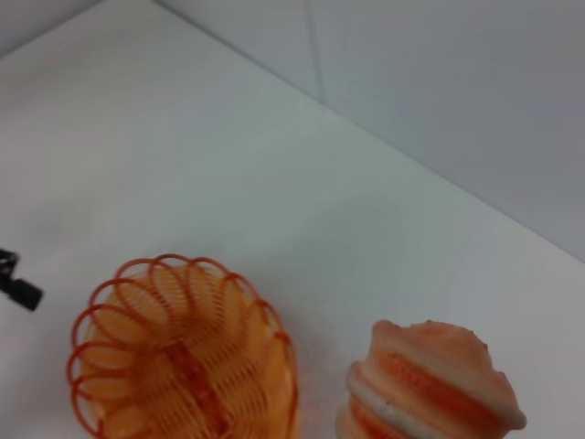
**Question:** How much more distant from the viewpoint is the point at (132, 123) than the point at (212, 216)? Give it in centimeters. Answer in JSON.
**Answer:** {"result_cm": 9.9}

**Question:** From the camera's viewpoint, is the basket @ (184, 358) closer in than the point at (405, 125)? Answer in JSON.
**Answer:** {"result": true}

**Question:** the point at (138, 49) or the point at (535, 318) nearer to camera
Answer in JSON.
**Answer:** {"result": "point at (535, 318)"}

